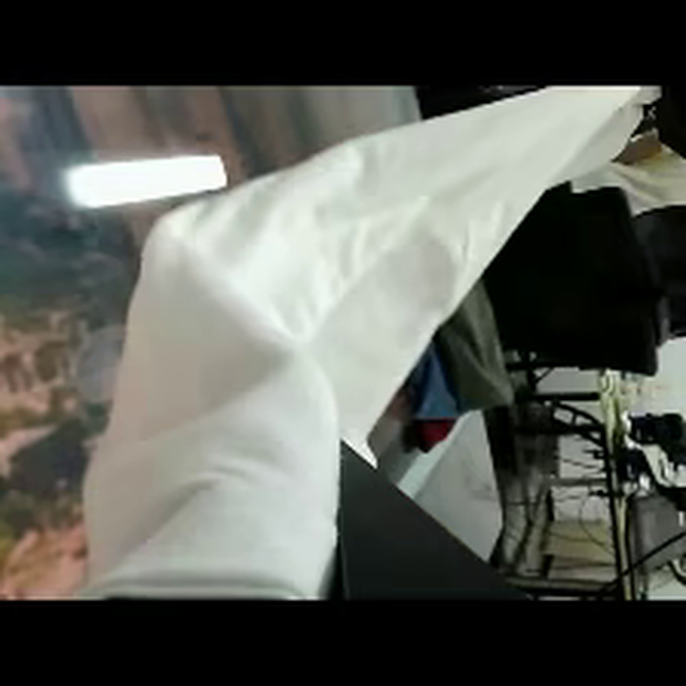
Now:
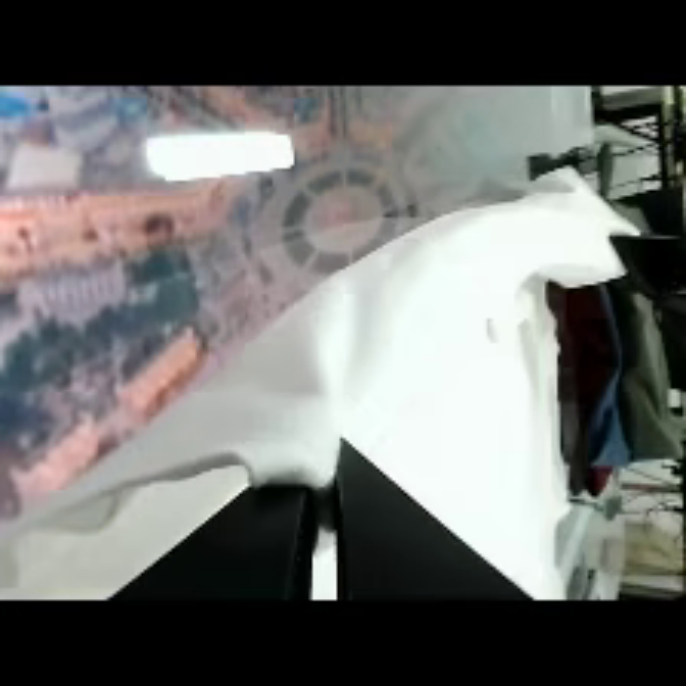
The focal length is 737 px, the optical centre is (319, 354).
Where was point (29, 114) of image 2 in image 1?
out of view
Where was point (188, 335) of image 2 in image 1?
out of view
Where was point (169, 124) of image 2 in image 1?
out of view
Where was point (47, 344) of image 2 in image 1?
out of view
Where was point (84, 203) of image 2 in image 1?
out of view
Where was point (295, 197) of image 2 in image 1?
out of view
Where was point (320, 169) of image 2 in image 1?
out of view
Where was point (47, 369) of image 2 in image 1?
out of view
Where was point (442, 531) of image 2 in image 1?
on the gripper
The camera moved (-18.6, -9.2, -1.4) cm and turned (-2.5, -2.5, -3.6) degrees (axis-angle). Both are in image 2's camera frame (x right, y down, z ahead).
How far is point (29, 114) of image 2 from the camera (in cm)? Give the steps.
Same point in image 1: out of view, so can't triangulate
Depth ≈ 25.2 cm
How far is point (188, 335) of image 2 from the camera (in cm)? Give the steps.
Same point in image 1: out of view, so can't triangulate
Depth ≈ 32.2 cm
